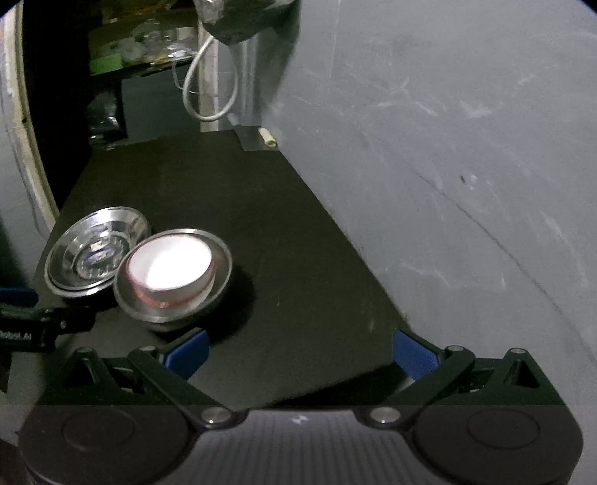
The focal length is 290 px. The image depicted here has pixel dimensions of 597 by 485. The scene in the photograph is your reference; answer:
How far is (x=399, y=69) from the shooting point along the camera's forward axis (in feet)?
0.77

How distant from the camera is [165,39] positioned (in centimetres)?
145.8

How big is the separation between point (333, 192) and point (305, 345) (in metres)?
0.24

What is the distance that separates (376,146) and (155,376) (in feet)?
1.00

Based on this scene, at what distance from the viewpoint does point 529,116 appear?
131mm

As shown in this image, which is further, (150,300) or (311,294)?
(311,294)

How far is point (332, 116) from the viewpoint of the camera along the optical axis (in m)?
0.38

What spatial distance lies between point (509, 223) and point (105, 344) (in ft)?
1.23

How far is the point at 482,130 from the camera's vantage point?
0.17 metres

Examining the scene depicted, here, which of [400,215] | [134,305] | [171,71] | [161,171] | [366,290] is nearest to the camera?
[134,305]

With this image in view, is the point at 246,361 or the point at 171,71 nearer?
the point at 246,361

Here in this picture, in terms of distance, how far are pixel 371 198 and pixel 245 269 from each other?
0.560ft

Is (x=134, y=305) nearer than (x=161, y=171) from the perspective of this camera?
Yes

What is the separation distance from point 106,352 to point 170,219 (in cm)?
22.3

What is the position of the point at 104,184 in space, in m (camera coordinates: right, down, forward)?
(-0.387, -0.121, 0.473)

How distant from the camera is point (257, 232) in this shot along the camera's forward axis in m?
0.39

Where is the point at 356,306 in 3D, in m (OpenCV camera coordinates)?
(0.063, 0.069, 0.301)

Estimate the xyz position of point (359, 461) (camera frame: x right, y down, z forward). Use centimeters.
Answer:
(1.1, 3.8, 3.9)

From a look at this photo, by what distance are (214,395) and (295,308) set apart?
0.12 meters

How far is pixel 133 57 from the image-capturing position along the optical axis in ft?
4.51

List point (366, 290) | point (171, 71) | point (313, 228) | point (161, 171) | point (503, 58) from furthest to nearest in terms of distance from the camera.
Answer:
point (171, 71) > point (161, 171) > point (313, 228) > point (366, 290) > point (503, 58)

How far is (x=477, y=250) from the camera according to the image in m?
0.20

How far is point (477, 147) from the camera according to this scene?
0.18 m
